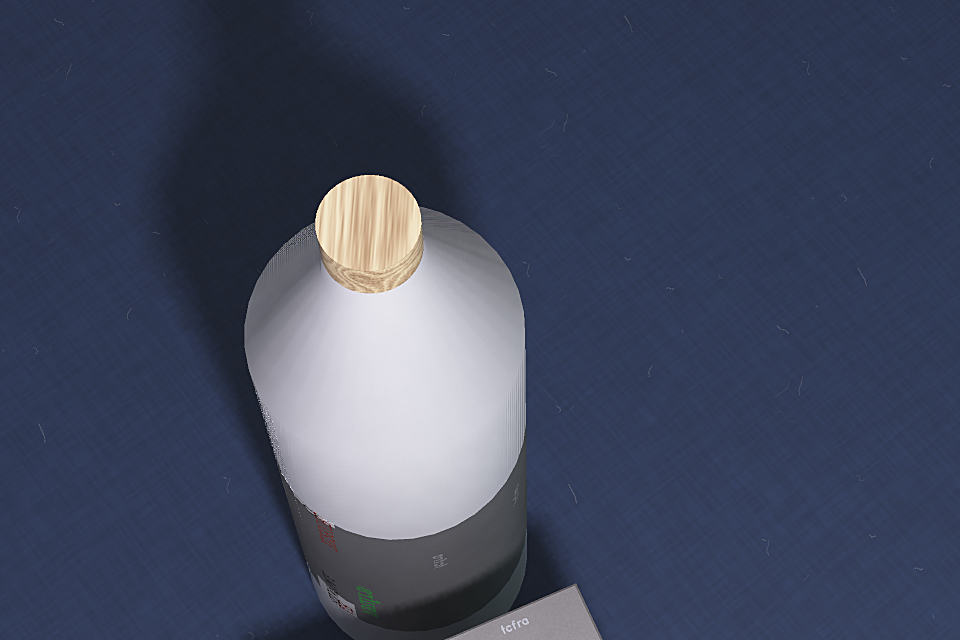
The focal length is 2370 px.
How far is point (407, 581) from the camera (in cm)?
84.0
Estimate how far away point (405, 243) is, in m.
0.67
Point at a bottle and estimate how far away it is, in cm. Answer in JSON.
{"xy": [396, 412], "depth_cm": 71.1}
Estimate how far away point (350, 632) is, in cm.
93.5
